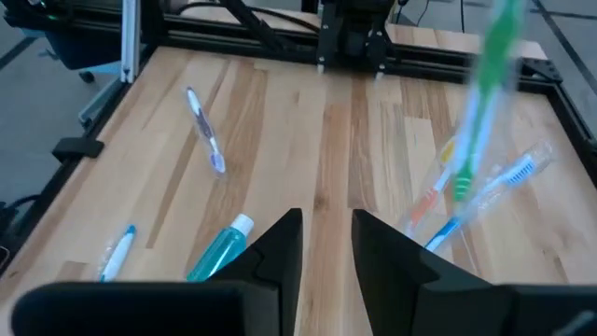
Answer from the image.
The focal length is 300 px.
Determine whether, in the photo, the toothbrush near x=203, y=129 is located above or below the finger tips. Above.
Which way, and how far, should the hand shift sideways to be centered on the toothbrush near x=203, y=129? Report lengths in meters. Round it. 0.15 meters to the left.
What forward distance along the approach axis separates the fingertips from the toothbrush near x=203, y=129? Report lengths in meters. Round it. 0.34 meters.
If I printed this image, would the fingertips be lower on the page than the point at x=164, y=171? Yes.
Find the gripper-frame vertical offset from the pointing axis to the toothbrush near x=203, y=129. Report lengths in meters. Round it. 0.05 meters down.
